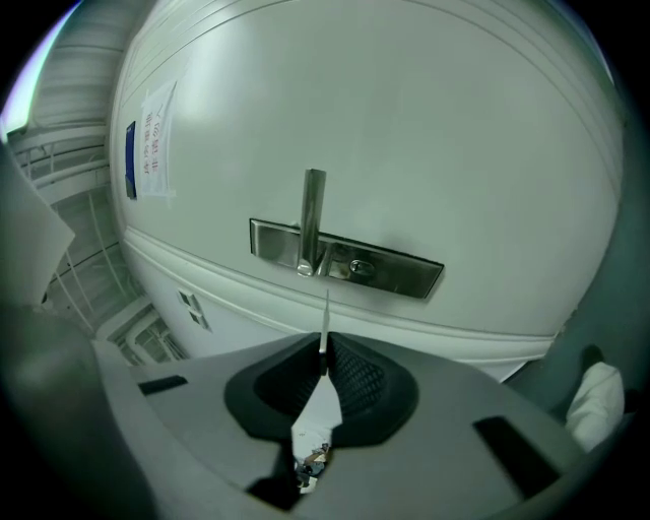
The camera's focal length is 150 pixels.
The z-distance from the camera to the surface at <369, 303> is 28 cm.
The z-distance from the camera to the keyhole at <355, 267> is 24 cm.
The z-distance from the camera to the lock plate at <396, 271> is 23 cm.
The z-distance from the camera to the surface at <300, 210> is 23 cm.
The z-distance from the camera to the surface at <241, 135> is 19 cm.
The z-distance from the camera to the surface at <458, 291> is 23 cm.
